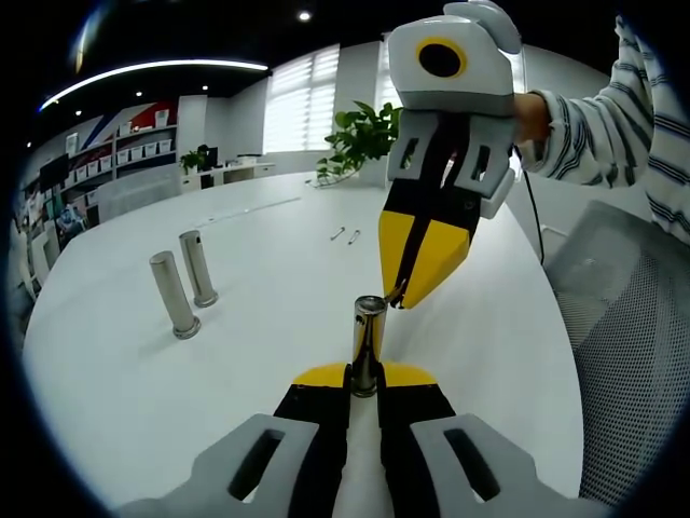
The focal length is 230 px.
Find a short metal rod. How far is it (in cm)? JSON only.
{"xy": [370, 308], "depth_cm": 9.1}
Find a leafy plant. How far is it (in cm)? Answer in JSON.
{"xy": [364, 137], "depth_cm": 76.4}
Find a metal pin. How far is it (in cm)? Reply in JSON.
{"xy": [185, 324], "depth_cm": 13.1}
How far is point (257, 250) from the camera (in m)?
0.274
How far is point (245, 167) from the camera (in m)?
2.688
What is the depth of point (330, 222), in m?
0.391
